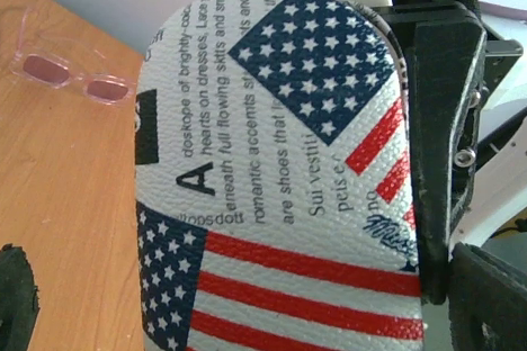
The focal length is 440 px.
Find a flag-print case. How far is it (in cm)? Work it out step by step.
Location: (278, 253)
Edge pixels: (136, 196), (408, 182)
Size in pixels = sqrt((408 - 136)**2 + (196 - 182)**2) = 272 px
Actual size ~ 5.4 cm
Distance from the camera = focal length * actual size / size in pixels = 440 * 5.4 / 272 = 8.7 cm
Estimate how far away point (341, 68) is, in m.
0.085
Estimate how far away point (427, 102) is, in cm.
11.2
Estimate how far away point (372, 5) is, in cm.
15.5
